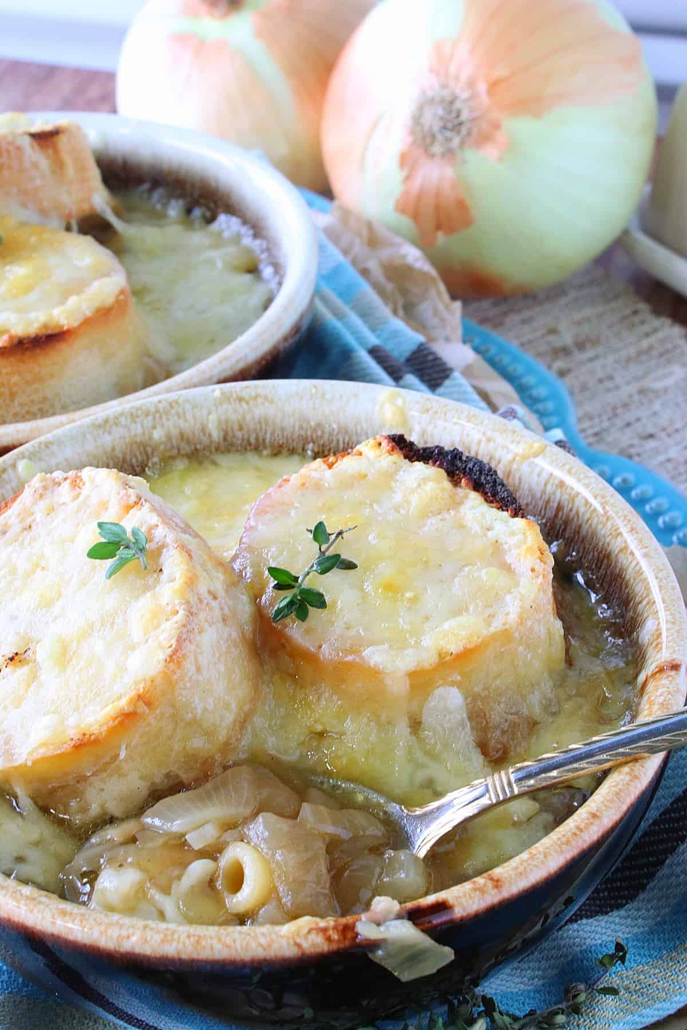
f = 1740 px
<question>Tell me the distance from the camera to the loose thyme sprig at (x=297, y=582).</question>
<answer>The camera is 32.4 centimeters from the loose thyme sprig at (x=297, y=582).</answer>
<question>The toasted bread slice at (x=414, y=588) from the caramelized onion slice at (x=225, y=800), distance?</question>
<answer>~5.5 centimeters</answer>
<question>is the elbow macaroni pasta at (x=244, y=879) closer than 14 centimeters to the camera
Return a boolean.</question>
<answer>False</answer>
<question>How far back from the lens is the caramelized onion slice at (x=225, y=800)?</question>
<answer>Maybe 30.5 centimeters.</answer>
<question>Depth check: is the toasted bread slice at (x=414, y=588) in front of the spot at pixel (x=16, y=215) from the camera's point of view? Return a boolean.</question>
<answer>True</answer>
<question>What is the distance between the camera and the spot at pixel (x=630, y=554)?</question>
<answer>Around 34.9 centimeters.</answer>
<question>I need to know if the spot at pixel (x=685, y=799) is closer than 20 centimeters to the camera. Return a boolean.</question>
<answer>False</answer>
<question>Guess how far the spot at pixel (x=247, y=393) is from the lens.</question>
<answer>Its depth is about 39.4 centimeters.</answer>
